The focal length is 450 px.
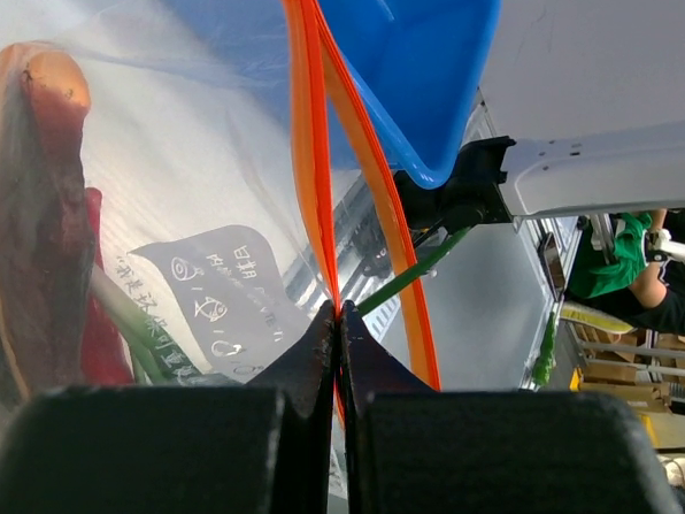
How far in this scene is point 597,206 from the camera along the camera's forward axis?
0.400 meters

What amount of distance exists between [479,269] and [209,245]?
1.564ft

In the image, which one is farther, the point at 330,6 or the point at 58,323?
the point at 330,6

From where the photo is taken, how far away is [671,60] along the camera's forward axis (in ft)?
1.925

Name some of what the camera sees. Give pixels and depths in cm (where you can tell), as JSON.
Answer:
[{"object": "zipper", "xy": [309, 148]}, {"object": "sausage", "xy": [28, 205], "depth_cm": 27.0}, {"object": "zip-top bag", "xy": [177, 148], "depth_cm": 35.5}]

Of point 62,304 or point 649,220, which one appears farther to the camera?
point 649,220

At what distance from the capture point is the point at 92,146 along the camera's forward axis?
0.998 feet

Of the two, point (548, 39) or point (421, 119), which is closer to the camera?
point (421, 119)

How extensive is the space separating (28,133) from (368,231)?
0.331 m

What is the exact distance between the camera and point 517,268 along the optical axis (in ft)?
2.714

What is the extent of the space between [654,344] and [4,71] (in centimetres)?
425.8

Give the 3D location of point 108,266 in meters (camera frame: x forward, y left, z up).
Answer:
(0.305, 0.159, -0.006)

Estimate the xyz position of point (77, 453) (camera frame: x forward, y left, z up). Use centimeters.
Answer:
(3.2, 1.9, -1.4)

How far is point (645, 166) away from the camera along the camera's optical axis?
357 millimetres

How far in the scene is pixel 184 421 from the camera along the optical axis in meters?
0.033

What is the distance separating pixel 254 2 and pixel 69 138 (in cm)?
19.4

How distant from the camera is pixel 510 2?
62.0cm

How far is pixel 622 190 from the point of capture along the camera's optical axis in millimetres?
379
